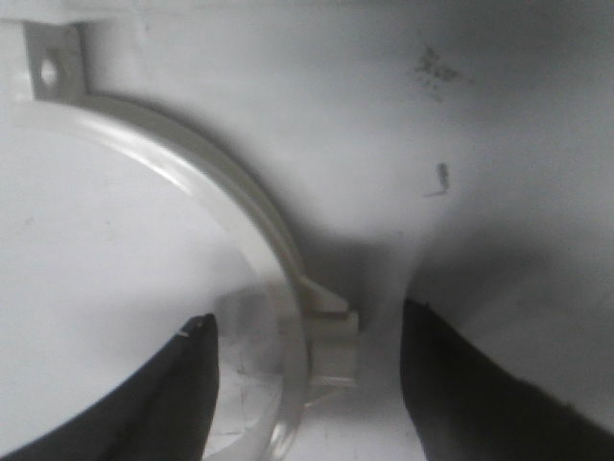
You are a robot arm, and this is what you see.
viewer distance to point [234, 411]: 14.3 cm
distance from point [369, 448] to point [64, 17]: 14.3 cm
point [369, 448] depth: 14.2 cm
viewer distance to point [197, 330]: 10.3 cm
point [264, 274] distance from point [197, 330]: 1.9 cm
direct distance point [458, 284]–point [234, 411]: 7.6 cm
